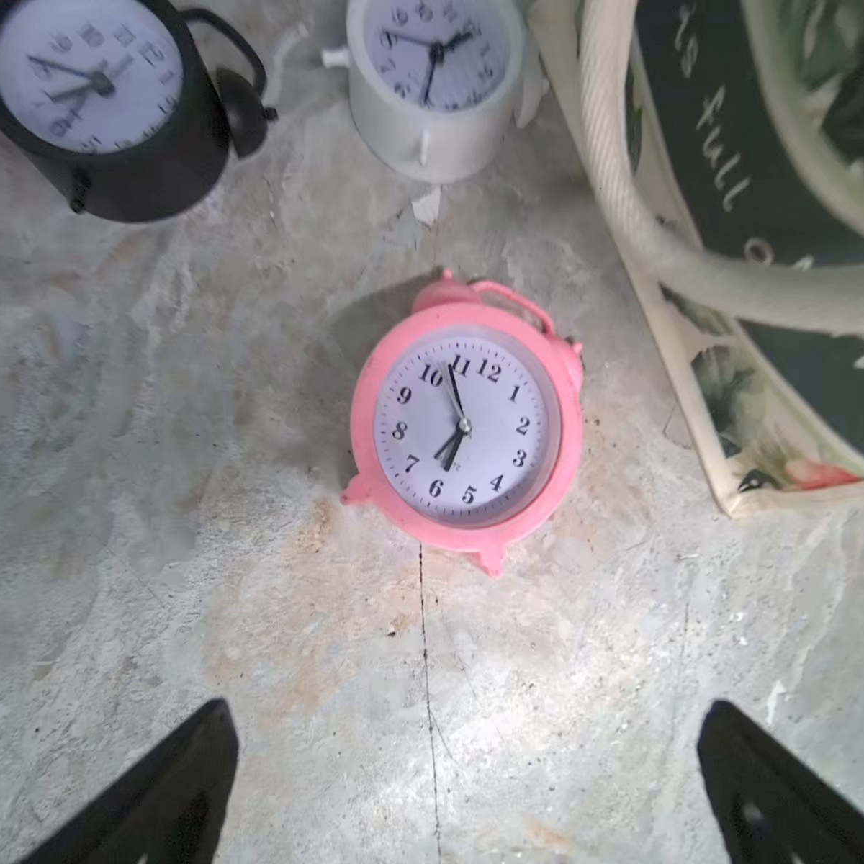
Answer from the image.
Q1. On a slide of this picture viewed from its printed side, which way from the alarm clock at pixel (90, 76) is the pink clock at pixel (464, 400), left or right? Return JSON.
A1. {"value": "right"}

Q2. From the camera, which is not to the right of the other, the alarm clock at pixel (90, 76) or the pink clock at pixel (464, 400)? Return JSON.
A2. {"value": "the alarm clock"}

